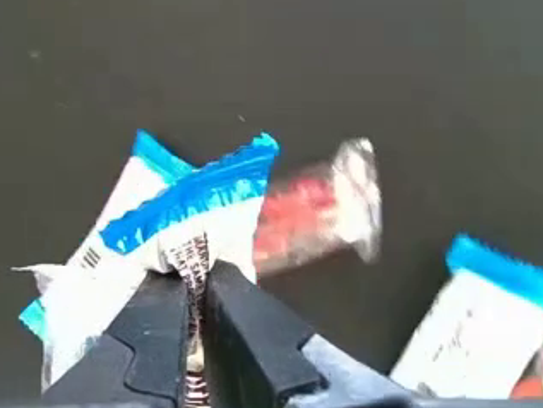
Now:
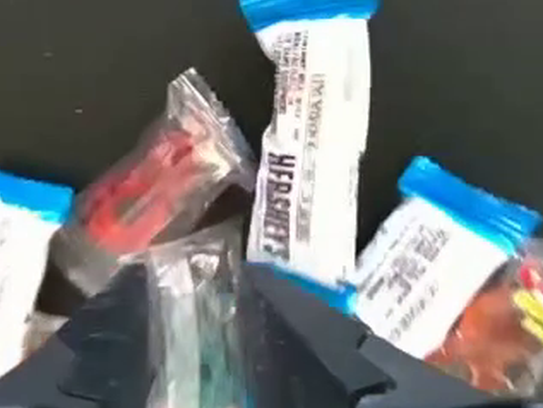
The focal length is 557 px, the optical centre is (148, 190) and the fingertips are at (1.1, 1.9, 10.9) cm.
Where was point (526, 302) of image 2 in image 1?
out of view
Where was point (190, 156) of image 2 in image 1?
[330, 209]
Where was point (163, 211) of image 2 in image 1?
[284, 240]
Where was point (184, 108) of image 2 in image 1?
[345, 168]
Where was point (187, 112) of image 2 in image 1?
[346, 173]
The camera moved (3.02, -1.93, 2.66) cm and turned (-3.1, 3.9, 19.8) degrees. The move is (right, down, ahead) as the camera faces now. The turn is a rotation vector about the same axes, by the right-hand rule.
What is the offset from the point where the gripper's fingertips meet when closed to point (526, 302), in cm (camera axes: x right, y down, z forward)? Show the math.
Same point in image 1: out of view, so can't triangulate
Estimated depth ≈ 13.7 cm
Right of the camera = (x − centre x) × depth / focal length = (526 − 148) × 13.7 / 557 = 9.3 cm
Down from the camera = (y − centre y) × depth / focal length = (302 − 190) × 13.7 / 557 = 2.8 cm
From the fingertips = (right, down, depth) − fingertips = (9.3, 2.8, 13.7) − (1.1, 1.9, 10.9) = (8.2, 0.9, 2.8) cm
Between the fingers? no
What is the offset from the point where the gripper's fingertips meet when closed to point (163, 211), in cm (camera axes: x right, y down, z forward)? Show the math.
Same point in image 1: (284, 240)
Lens distortion: small
Without the rotation = (284, 240) rotated by (3.1, -3.9, -19.8) degrees = (249, 168)
Parallax in x = 249 − 163 = 86 px
Pixels from centre = 249 − 148 = 101 px
Depth = (focal length × move right − pixels from centre × move ahead) / parallax = (557 × 3.02 − 101 × 2.66) / 86 = (1682.14 − 268.66) / 86 = 1413.48 / 86 = 16.4 cm
Right of the camera = (x − centre x) × depth / focal length = (163 − 148) × 16.4 / 557 = 0.4 cm
Down from the camera = (y − centre y) × depth / focal length = (211 − 190) × 16.4 / 557 = 0.6 cm
From the fingertips = (right, down, depth) − fingertips = (0.4, 0.6, 16.4) − (1.1, 1.9, 10.9) = (-0.7, -1.3, 5.5) cm
Between the fingers? no
